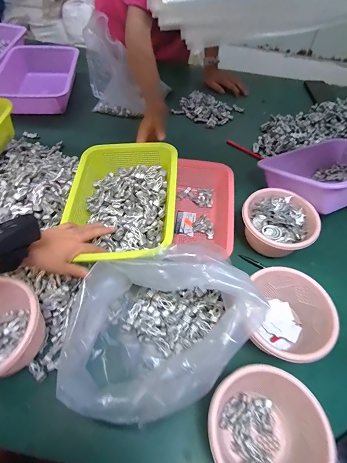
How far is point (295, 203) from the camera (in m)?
0.54
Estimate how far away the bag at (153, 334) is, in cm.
41.1
